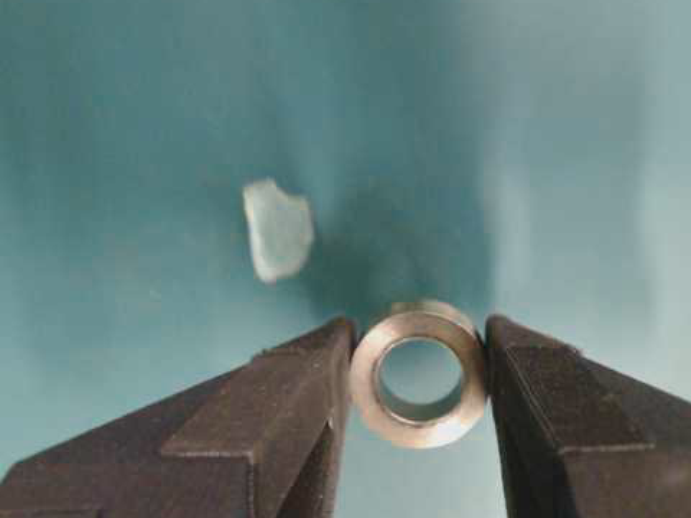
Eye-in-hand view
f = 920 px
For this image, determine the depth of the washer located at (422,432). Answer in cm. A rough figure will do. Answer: Roughly 16 centimetres
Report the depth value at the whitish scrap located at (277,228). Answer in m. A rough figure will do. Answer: Roughly 0.18 metres
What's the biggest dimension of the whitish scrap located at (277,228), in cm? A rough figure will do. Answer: Roughly 2 centimetres
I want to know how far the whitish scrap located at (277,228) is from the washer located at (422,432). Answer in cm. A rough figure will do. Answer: Roughly 5 centimetres
